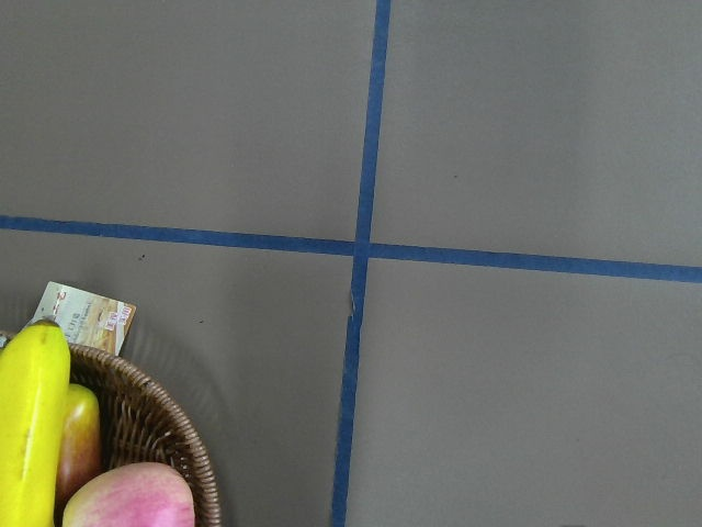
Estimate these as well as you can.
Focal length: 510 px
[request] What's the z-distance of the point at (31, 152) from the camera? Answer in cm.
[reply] 38.4cm
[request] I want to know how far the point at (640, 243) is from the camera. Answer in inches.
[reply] 12.9in
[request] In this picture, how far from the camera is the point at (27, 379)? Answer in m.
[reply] 0.284m
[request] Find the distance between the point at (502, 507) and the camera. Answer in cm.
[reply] 33.1cm
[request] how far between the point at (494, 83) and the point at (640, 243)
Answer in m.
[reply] 0.142m
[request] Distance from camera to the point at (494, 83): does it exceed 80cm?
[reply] no
